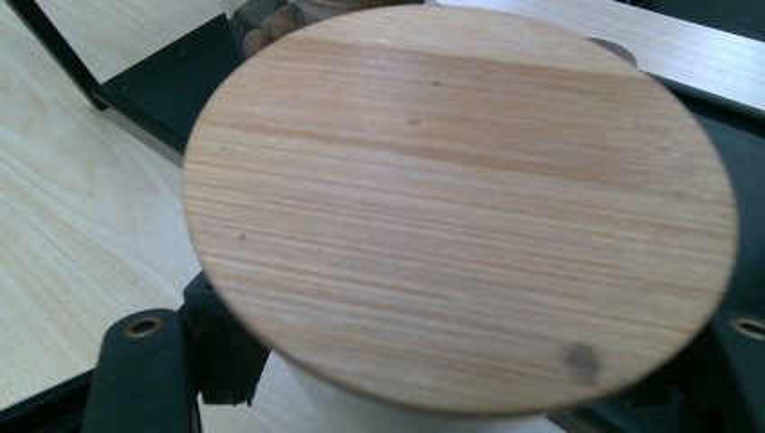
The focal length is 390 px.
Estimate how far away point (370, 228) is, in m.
0.042
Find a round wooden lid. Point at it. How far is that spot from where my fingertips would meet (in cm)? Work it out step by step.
Where the fingertips would meet: pixel (412, 239), depth ≈ 11.2 cm
Round wooden lid: pixel (460, 204), depth ≈ 4.3 cm
Ahead = object depth − fingertip depth = 4.3 − 11.2 = -6.9 cm
Right of the fingertips ≈ 0.0 cm
Down from the fingertips ≈ -0.8 cm
Total distance = √(ahead² + right² + down²) = √((-6.9)² + 0.0² + (-0.8)²) = 6.9 cm
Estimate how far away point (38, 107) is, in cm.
25.3
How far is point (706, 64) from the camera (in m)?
0.269
